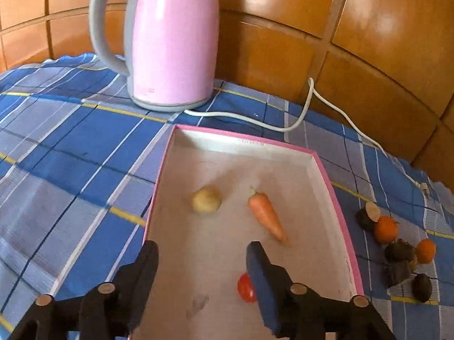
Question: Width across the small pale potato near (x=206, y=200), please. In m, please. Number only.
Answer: 0.028

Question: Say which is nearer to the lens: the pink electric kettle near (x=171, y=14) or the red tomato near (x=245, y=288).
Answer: red tomato

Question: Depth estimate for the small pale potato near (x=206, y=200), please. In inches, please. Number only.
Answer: 7.9

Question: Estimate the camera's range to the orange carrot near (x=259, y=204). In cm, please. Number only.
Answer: 20.2

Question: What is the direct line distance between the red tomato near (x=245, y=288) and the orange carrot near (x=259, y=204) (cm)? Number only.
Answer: 8.3

